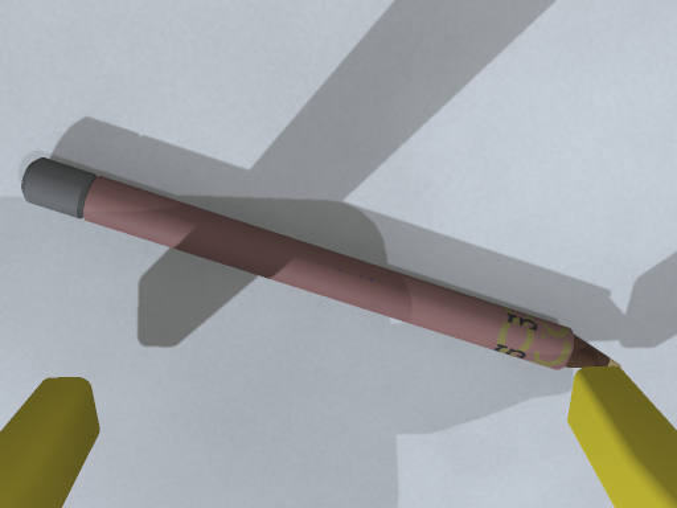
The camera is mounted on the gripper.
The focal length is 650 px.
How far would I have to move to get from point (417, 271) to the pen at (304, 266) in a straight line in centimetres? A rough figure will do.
2

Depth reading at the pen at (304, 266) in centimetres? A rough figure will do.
10

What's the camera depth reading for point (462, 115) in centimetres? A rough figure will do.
10

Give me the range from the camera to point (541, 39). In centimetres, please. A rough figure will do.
10

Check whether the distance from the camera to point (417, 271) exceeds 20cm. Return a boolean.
False

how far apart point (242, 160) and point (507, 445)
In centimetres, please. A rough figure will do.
7

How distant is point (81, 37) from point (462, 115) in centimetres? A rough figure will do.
6

